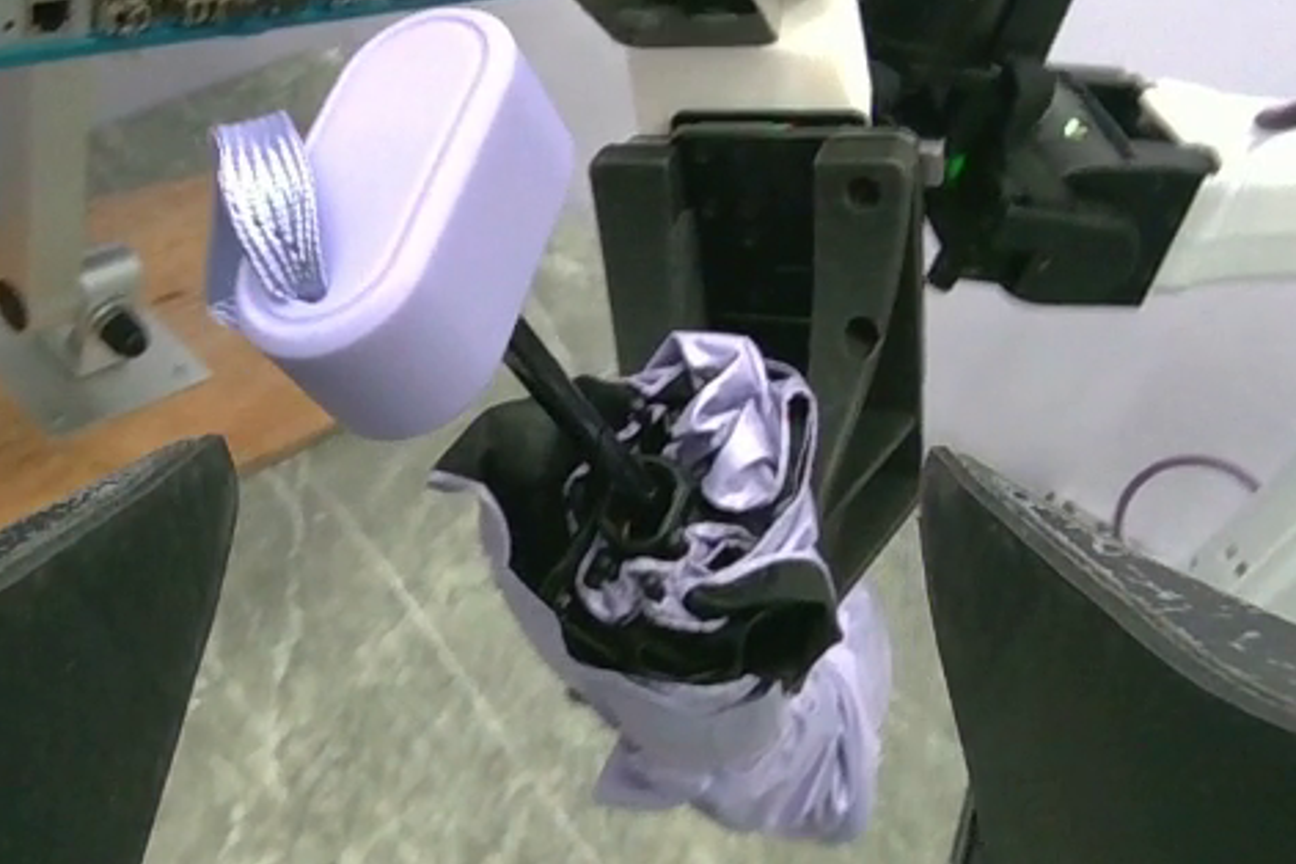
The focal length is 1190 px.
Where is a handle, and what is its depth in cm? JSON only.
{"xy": [394, 257], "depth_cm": 13.8}
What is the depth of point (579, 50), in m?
0.951
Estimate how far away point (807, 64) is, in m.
0.282
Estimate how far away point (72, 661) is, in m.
0.106
